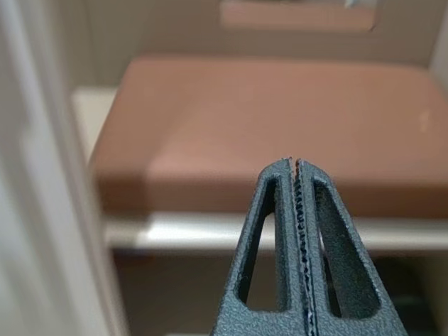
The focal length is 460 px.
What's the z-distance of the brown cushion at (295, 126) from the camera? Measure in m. 0.849 m
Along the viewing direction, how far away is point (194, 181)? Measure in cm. 74.6 cm
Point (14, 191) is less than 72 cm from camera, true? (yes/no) Yes
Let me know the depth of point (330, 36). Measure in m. 1.061 m
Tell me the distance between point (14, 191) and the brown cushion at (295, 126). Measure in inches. 19.2 in
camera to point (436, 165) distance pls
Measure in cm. 76.2 cm
